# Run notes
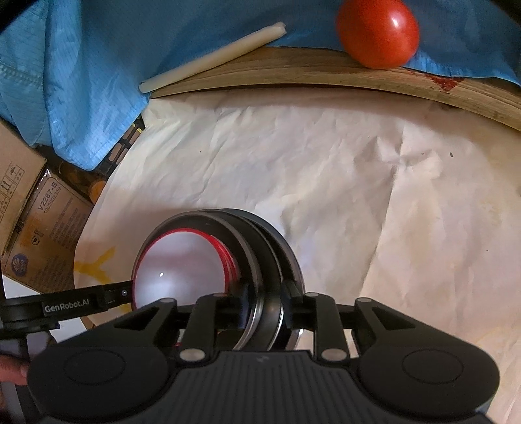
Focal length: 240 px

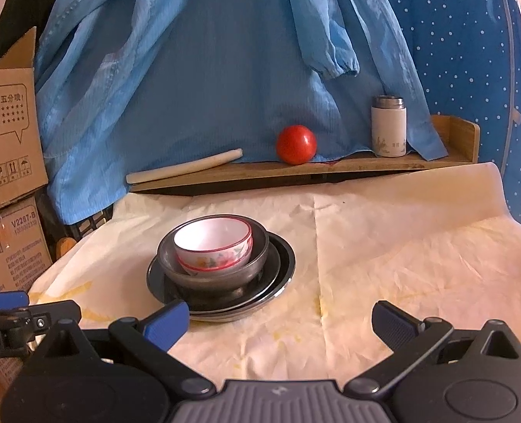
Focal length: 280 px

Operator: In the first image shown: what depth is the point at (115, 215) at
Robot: Approximately 32.7 centimetres.
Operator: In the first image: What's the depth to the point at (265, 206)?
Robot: 23.5 centimetres from the camera.
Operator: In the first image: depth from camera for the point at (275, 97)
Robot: Its depth is about 27.3 centimetres.
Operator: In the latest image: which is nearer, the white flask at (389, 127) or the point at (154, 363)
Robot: Pretty sure it's the point at (154, 363).
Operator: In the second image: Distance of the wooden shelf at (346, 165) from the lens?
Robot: Roughly 48.6 centimetres.
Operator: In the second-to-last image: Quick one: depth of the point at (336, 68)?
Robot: It's 17.7 centimetres away.
